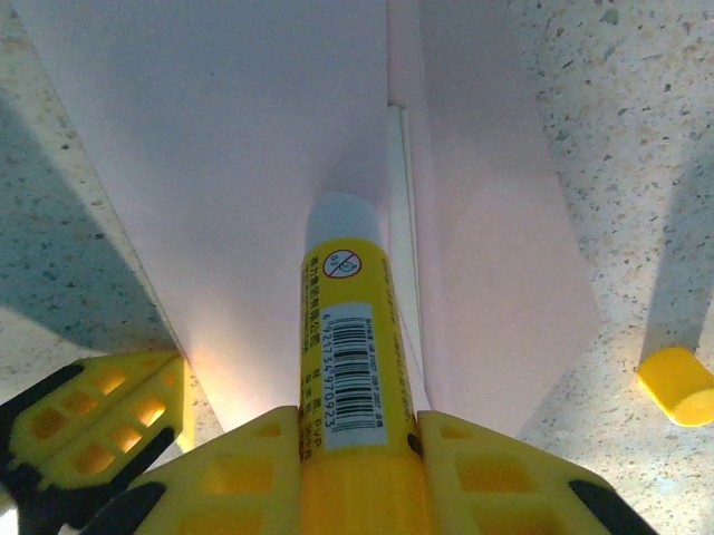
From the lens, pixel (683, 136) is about 5.9 in away.
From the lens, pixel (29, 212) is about 6.0 in away.
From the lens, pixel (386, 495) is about 2.8 in away.
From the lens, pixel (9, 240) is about 6.1 in away.
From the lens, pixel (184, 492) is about 2.5 in away.
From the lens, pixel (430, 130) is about 5.7 in away.
